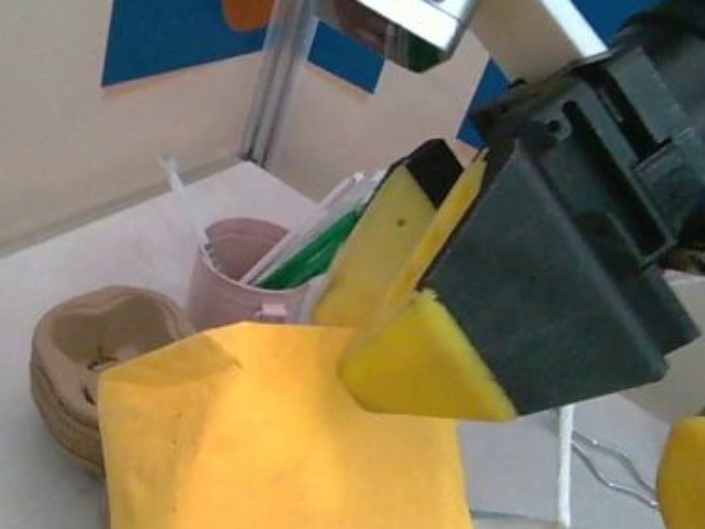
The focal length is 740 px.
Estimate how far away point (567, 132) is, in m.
0.163
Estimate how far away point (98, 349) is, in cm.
51.6
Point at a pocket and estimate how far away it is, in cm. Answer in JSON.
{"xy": [274, 486], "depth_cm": 18.0}
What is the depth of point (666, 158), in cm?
16.5
